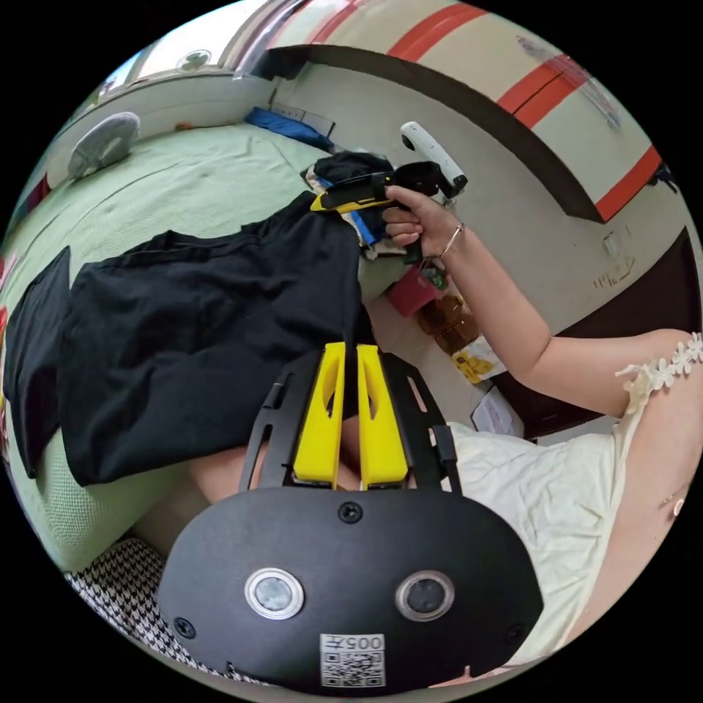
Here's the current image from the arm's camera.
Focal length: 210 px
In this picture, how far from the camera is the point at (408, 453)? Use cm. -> 6.9 centimetres.
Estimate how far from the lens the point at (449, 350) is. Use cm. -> 150.3 centimetres.
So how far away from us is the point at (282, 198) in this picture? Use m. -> 0.511 metres.
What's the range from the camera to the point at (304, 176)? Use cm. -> 57.5 centimetres.
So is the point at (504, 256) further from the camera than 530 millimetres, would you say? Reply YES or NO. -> YES.
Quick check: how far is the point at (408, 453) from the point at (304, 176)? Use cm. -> 88.6 centimetres.
